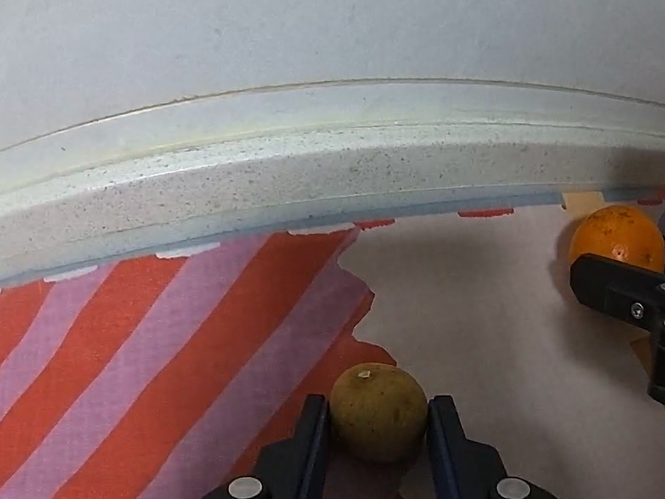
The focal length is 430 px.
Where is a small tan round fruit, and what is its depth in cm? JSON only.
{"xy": [377, 403], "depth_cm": 10.8}
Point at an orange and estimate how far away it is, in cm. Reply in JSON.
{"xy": [616, 231], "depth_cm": 14.4}
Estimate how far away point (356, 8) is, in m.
0.118
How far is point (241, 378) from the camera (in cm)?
13.3
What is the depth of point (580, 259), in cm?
14.2
